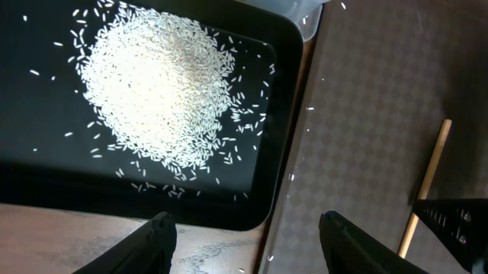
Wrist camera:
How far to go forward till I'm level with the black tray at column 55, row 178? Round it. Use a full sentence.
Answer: In the pointing direction, the distance still to close between the jaws and the black tray at column 55, row 178 is 4 in.
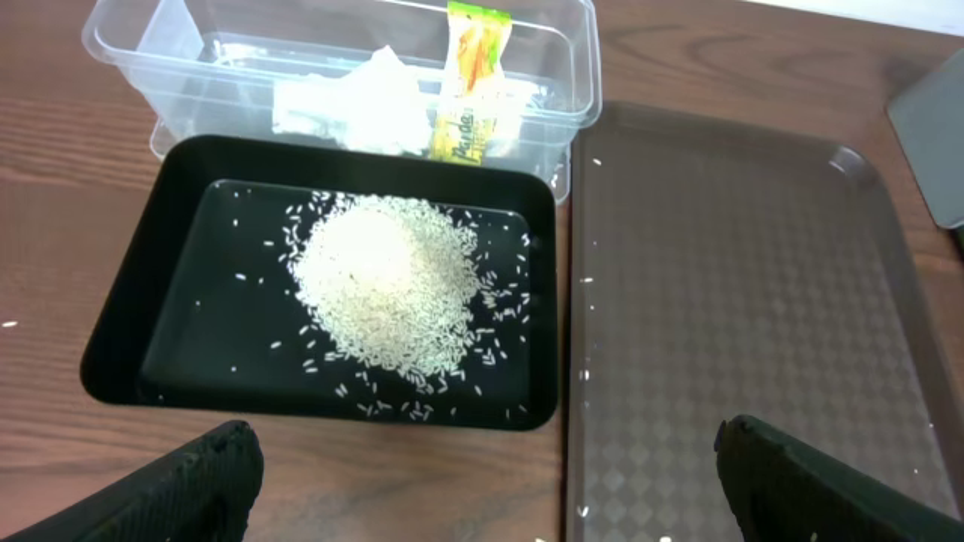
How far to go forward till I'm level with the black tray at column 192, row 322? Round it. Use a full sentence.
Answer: In the pointing direction, the distance still to close between the jaws and the black tray at column 192, row 322 is 8 in.
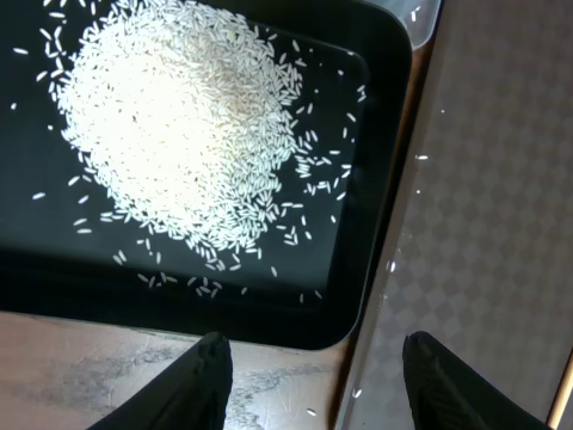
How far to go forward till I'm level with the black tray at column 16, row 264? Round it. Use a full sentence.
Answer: In the pointing direction, the distance still to close between the jaws and the black tray at column 16, row 264 is 4 in.
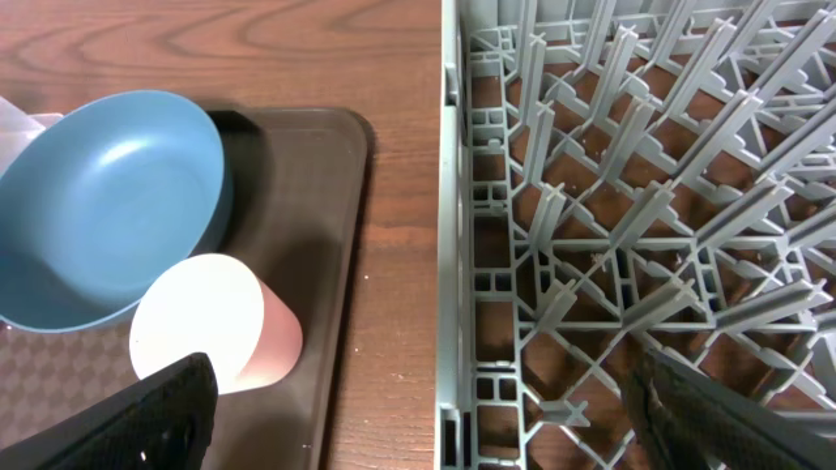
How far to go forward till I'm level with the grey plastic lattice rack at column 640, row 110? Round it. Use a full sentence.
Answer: In the pointing direction, the distance still to close between the jaws and the grey plastic lattice rack at column 640, row 110 is 7 in.
